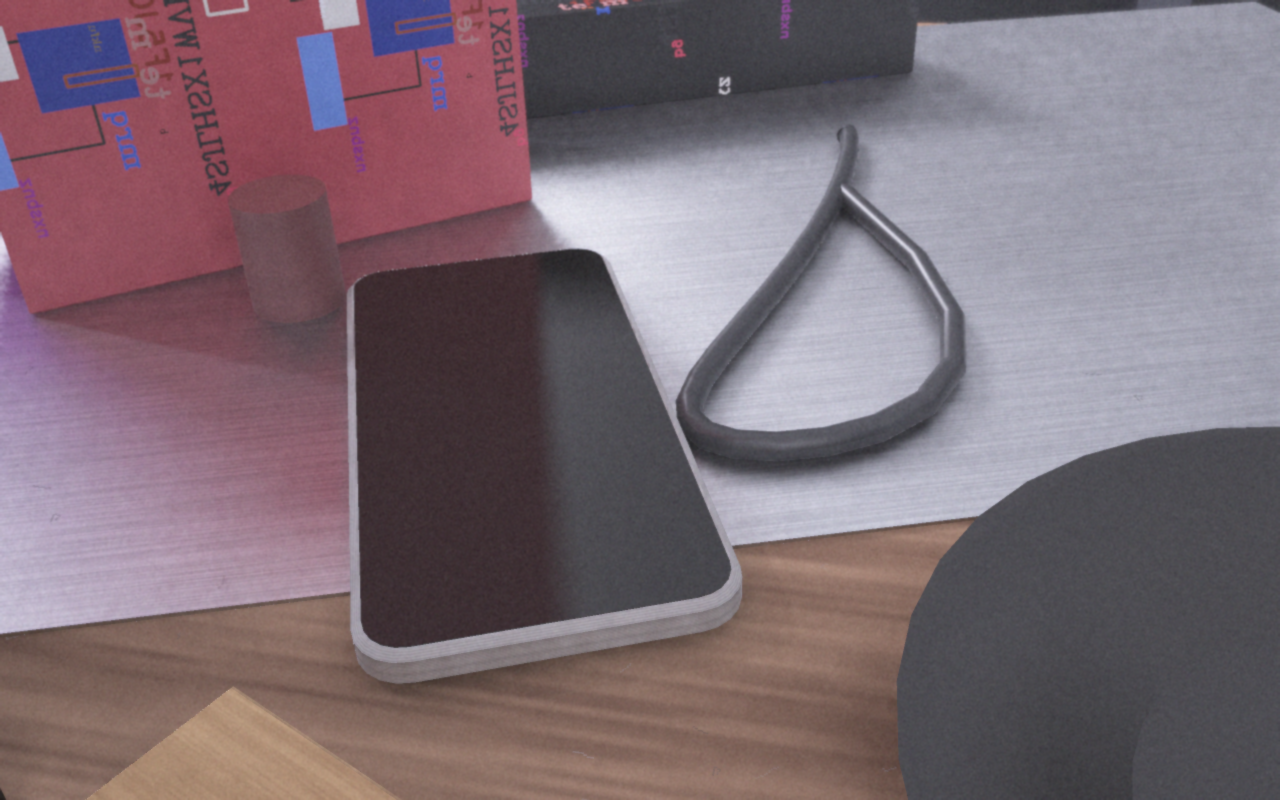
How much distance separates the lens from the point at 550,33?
41.6cm

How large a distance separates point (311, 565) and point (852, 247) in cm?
18.3

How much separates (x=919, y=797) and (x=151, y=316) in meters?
0.243

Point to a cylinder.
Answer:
(288, 247)

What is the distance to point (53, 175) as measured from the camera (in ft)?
0.990

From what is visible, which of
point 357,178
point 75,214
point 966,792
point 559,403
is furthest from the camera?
point 357,178

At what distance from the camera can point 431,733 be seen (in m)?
0.195

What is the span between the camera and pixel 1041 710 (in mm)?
181

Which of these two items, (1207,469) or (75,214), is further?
(75,214)

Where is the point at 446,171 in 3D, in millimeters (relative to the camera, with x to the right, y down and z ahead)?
(-58, -69, 352)

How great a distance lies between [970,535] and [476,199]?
21.1 cm

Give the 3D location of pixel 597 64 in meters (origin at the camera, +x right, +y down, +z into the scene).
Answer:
(-0.016, -0.123, 0.427)

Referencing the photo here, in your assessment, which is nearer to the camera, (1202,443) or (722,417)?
(1202,443)

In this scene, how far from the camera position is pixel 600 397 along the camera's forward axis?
0.856 feet

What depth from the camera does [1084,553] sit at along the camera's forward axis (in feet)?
0.672

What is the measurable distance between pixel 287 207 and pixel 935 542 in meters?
0.178

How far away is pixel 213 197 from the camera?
32.3cm

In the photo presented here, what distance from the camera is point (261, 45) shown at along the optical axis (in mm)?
310
